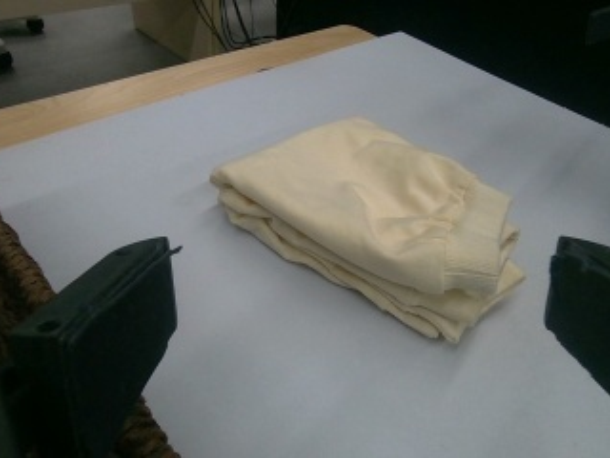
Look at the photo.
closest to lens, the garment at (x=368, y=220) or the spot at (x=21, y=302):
the spot at (x=21, y=302)
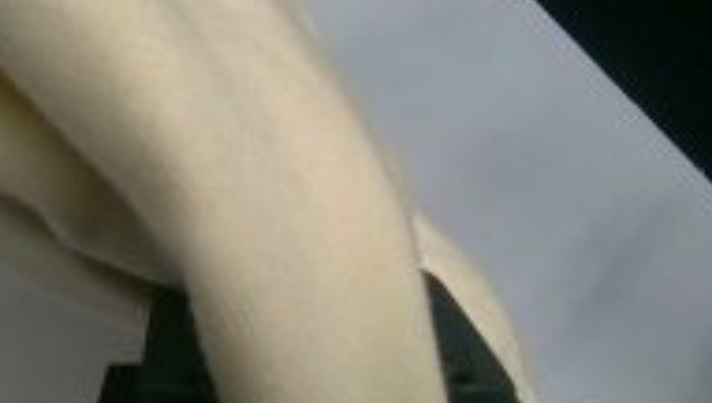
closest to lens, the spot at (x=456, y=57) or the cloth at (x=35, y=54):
the cloth at (x=35, y=54)
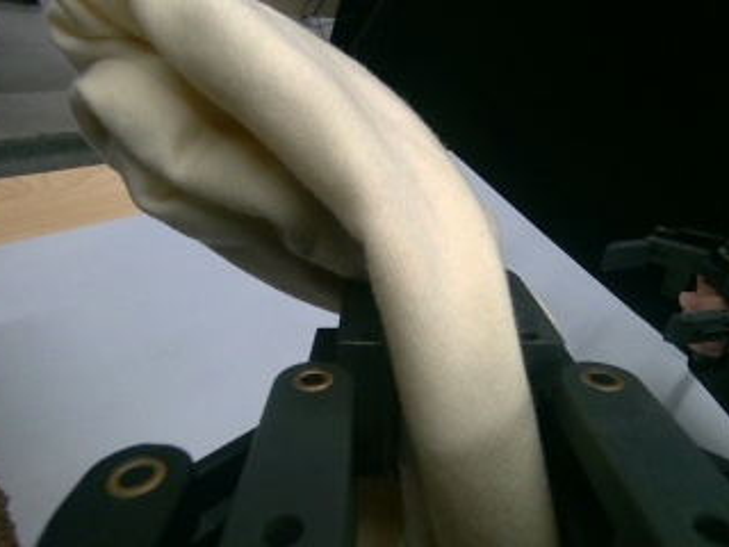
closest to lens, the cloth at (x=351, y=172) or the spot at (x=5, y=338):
the cloth at (x=351, y=172)
